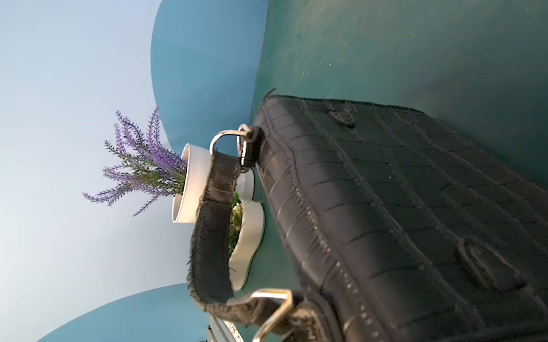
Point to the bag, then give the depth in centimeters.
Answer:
(433, 229), 11.4 centimeters

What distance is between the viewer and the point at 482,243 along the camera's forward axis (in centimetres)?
10.7

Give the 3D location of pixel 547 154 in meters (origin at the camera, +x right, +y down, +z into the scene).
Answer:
(0.152, -0.009, 0.166)

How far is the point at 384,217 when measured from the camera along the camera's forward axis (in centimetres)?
11.6

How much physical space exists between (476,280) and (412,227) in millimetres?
28

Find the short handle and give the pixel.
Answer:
[212, 229]

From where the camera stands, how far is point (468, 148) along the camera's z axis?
0.193 metres

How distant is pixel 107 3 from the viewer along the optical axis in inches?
29.33

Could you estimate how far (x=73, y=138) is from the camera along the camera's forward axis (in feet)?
2.407

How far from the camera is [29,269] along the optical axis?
28.15 inches

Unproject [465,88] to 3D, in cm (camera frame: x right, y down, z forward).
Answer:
(13.9, -5.6, 22.9)

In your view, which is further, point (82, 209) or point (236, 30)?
point (236, 30)

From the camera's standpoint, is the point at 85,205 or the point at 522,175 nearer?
the point at 522,175

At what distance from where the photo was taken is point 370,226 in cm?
11.0

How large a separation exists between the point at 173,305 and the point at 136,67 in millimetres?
481

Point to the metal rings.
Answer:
(271, 325)

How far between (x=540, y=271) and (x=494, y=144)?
12.3cm

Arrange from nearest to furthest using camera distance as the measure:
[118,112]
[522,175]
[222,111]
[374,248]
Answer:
[374,248] < [522,175] < [118,112] < [222,111]

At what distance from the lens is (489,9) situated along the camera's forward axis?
0.736 feet

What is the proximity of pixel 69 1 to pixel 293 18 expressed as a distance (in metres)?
0.414
